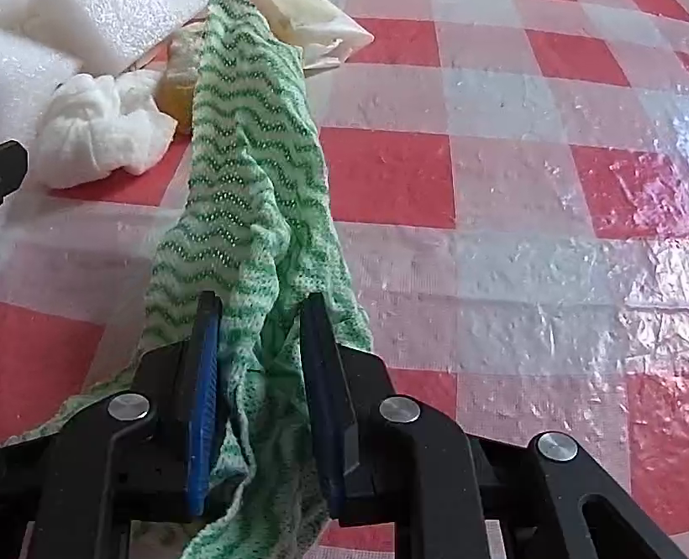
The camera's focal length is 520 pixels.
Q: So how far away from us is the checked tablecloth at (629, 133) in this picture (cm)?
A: around 22.1 cm
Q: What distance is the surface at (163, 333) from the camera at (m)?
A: around 0.128 m
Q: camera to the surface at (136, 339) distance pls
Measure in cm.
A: around 16.0 cm
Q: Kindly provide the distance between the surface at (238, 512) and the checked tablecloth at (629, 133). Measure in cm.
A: around 23.3 cm
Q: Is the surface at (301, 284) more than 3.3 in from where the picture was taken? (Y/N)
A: Y
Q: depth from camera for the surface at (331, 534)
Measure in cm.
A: around 12.7 cm
